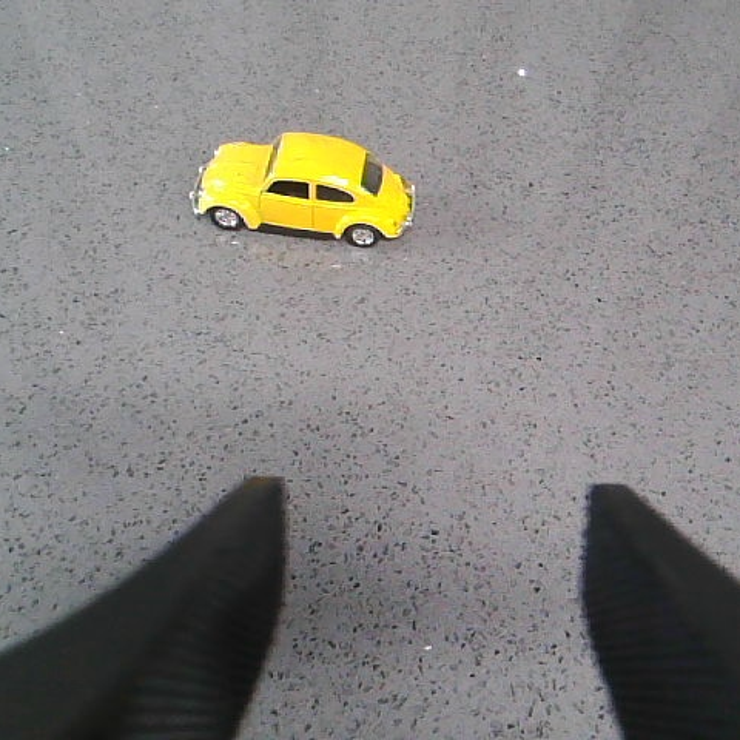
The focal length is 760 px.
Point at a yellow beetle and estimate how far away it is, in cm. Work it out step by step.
Pixel: (306, 181)
Opposite edges: (199, 172), (413, 199)
Size in the image = sqrt((413 - 199)^2 + (199 - 172)^2) = 216 px
Real size: about 10.8 cm
Depth = focal length * real size / size in the image = 760 * 10.8 / 216 = 38.0 cm
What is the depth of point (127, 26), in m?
0.476
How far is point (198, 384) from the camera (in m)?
0.333
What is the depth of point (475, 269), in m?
0.390
